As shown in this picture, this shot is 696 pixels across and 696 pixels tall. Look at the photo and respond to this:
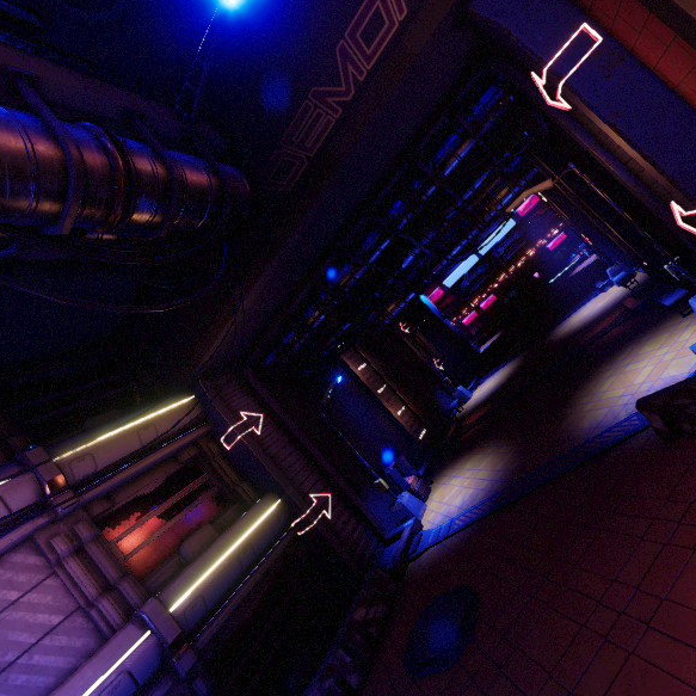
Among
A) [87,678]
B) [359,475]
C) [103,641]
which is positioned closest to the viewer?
[87,678]

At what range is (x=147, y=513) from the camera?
1128 centimetres

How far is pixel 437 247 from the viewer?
21.6 meters

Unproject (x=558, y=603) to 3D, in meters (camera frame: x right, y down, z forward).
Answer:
(3.64, 4.42, 6.49)

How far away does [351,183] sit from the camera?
1025 centimetres

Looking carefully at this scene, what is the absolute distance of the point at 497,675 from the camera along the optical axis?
623 centimetres

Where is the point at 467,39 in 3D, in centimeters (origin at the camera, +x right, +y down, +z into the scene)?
(274, -703, 875)

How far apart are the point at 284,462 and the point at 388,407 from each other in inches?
316

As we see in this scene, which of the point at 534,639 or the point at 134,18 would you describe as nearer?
the point at 534,639

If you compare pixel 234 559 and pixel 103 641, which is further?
pixel 234 559

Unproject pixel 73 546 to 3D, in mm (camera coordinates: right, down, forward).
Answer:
(-6647, 4811, 9357)

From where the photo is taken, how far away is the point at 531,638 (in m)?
6.31

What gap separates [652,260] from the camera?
14054 millimetres

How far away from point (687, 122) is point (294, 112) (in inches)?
312

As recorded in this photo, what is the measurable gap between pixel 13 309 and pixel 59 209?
559 cm

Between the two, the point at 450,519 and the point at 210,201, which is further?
the point at 450,519

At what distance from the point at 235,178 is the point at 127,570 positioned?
412 inches

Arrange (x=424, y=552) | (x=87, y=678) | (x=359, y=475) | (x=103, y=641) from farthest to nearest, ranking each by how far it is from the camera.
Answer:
1. (x=359, y=475)
2. (x=424, y=552)
3. (x=103, y=641)
4. (x=87, y=678)

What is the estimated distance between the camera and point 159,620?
8688 millimetres

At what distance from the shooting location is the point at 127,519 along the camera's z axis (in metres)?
10.9

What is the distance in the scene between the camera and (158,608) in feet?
29.0

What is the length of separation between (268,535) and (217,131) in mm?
11678

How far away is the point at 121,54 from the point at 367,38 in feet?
27.7
